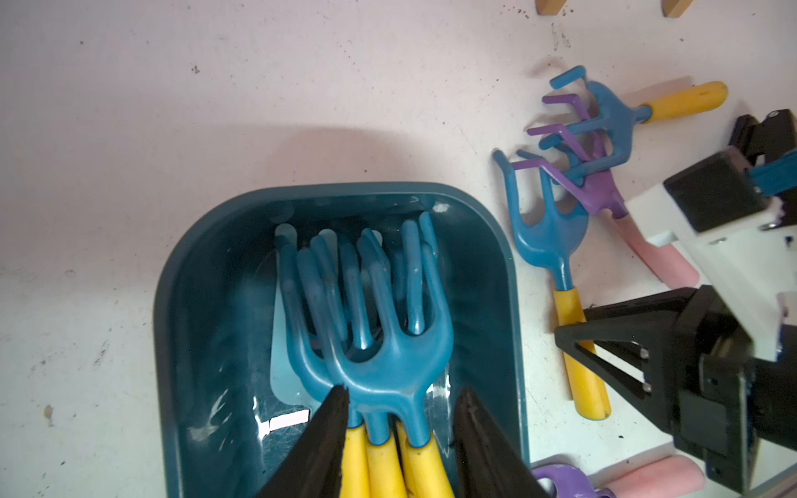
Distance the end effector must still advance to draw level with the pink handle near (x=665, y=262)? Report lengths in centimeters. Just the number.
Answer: 15.6
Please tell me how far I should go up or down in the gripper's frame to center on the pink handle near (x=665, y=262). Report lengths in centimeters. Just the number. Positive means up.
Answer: -3.9
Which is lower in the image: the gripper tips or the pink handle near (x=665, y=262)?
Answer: the gripper tips
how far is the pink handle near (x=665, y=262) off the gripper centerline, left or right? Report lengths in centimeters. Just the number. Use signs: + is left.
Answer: -24.2
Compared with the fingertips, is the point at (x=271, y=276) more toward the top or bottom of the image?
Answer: top
